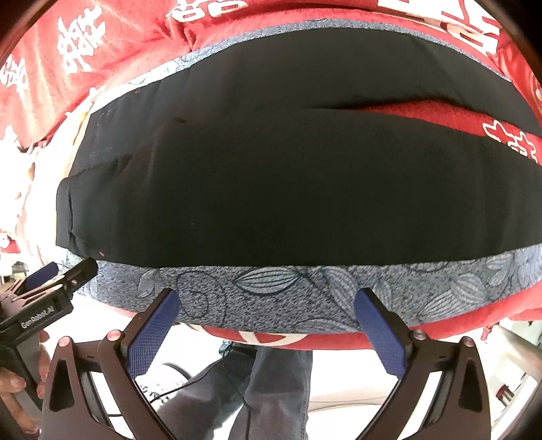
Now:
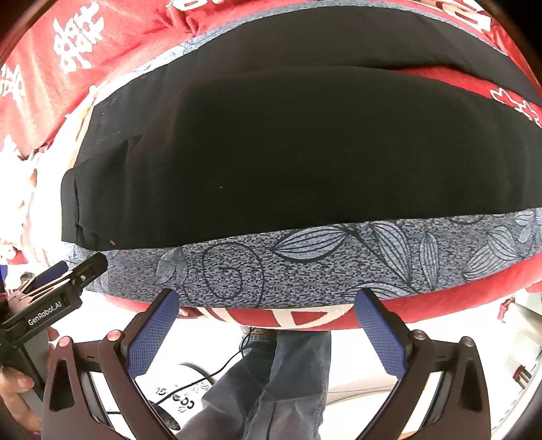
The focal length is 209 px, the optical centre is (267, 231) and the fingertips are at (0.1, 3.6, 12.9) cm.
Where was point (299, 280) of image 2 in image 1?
[255, 309]
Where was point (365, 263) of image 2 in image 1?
[315, 302]
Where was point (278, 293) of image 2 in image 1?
[237, 318]
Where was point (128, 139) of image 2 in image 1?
[118, 159]
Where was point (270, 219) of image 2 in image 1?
[235, 254]
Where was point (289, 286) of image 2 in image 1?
[247, 314]
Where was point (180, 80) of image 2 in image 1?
[170, 99]
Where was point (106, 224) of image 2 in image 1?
[96, 237]
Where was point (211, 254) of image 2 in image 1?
[184, 278]
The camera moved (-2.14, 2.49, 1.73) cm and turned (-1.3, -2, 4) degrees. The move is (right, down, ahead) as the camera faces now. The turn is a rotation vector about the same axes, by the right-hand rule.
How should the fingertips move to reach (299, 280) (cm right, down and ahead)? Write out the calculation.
In image 1: (255, 309)
Lens distortion: small
With the camera's turn undone = (255, 309) rotated by (1.3, 2, -4) degrees = (268, 304)
Parallax in x = 268 - 299 = -31 px
Pixels from centre = 268 - 267 = 1 px
Depth = (focal length · move right - pixels from centre · move ahead) / parallax = (209 · (-2.14) - 1 · 1.73) / (-31) = (-447.26 - 1.73) / (-31) = -448.99 / (-31) = 14.5 cm
Right of the camera = (x - centre x) · depth / focal length = (299 - 267) · 14.5 / 209 = 2.2 cm
Down from the camera = (y - centre y) · depth / focal length = (280 - 231) · 14.5 / 209 = 3.4 cm
From the fingertips = (right, down, depth) - fingertips = (2.2, 3.4, 14.5) - (0.1, 3.6, 12.9) = (2.1, -0.2, 1.6) cm
Between the fingers? no
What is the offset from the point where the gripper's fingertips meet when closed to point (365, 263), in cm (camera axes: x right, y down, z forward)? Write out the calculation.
In image 1: (315, 302)
Lens distortion: too large to triangulate
Depth by eye ≈ 12.9 cm
Right of the camera ≈ 6.6 cm
Down from the camera ≈ 2.2 cm
From the fingertips = (right, down, depth) - fingertips = (6.6, 2.2, 12.9) - (0.1, 3.6, 12.9) = (6.5, -1.4, 0.0) cm
Between the fingers? no
